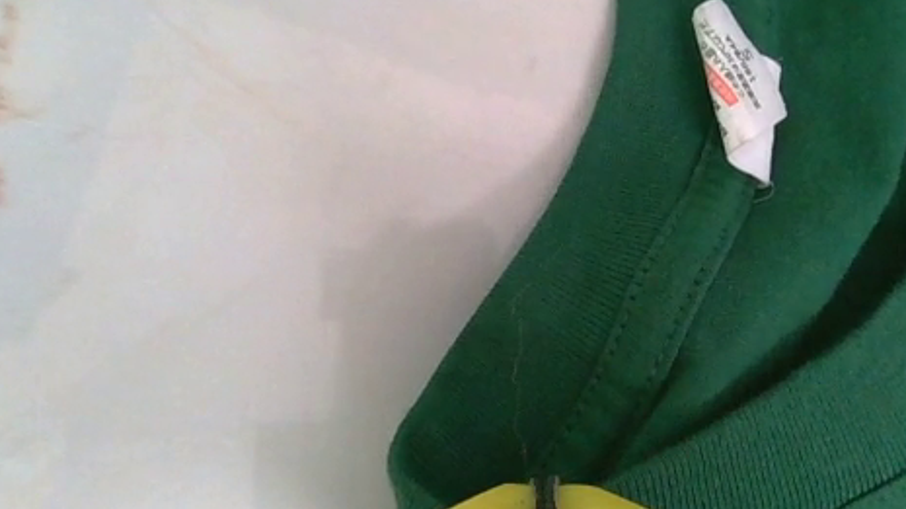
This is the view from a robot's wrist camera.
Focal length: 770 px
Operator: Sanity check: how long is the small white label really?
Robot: 3 cm
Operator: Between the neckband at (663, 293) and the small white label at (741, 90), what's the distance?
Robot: 4 cm
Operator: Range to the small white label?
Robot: 13 cm
